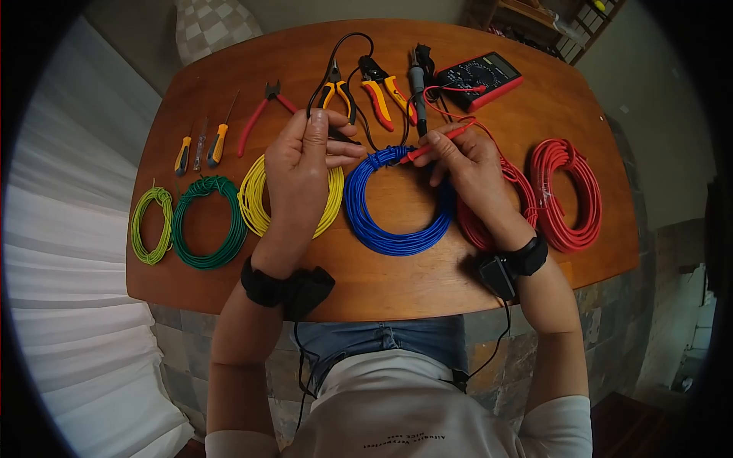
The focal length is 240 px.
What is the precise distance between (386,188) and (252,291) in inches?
7.93

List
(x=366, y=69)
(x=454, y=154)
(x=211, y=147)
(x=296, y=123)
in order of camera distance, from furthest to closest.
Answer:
1. (x=366, y=69)
2. (x=211, y=147)
3. (x=454, y=154)
4. (x=296, y=123)

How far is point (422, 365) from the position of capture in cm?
35.0

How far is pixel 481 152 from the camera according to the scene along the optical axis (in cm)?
20.7

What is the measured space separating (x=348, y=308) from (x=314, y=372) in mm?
269

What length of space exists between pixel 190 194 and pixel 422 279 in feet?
1.172

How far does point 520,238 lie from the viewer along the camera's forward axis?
0.213m

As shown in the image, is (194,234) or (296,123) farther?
(194,234)

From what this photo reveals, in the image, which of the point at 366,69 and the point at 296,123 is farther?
the point at 366,69

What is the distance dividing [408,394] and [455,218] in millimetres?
246

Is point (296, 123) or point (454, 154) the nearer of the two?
point (296, 123)

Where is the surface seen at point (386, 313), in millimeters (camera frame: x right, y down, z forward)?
(25, 94, 275)

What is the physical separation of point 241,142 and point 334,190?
7.12 inches

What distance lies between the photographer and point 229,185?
28.6cm

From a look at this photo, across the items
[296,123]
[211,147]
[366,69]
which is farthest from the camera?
[366,69]

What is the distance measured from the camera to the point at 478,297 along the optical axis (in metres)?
0.274

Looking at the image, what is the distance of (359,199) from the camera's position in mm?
282

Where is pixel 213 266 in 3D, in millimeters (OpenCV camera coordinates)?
(-213, 41, 278)

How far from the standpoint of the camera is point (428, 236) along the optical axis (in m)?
0.274

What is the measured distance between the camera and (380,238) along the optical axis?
0.266 m

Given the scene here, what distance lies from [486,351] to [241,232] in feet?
3.803

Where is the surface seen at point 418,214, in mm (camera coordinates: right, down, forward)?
(66, -28, 290)

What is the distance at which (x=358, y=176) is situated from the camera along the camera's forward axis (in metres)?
0.280
